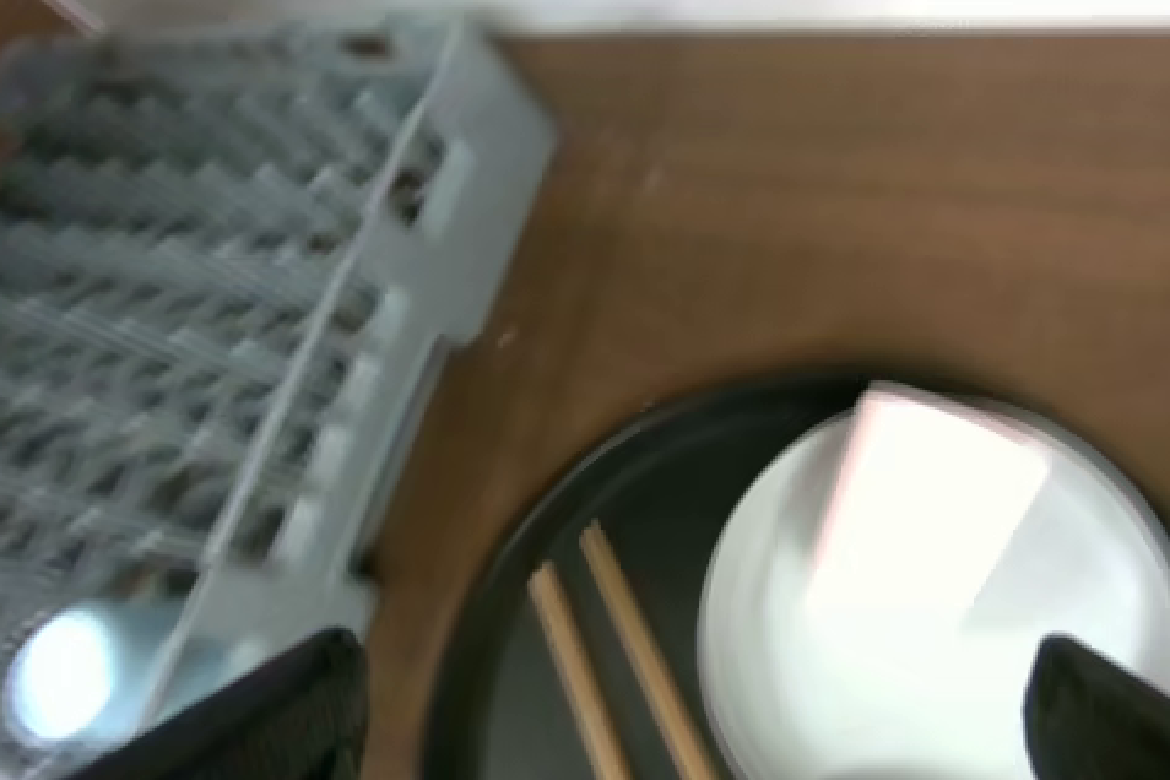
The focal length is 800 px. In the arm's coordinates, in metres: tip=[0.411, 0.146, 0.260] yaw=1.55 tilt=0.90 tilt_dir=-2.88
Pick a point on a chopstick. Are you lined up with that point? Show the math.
Chopstick: pixel (614, 778)
Where the gripper would land if it went straight down: (909, 723)
Offset right in the picture ≈ -0.131 m
Offset up in the picture ≈ -0.023 m
Picture right, in the arm's axes = (cos(yaw), sin(yaw)) = (cos(1.55), sin(1.55)) = (0.021, 1.000)
Picture up, in the arm's axes = (-sin(yaw), cos(yaw)) = (-1.000, 0.021)
Move = offset right × picture right + offset up × picture up = -0.131 × (0.021, 1.000) + (-0.023) × (-1.000, 0.021) = (0.020, -0.131) m
Goal = tip + move = (0.411, 0.146) + (0.020, -0.131) = (0.431, 0.015) m
Length of the move = √(0.020² + (-0.131)²) = 0.133 m
Lined up (within 0.02 m)? 0.133 ≥ 0.02, so no
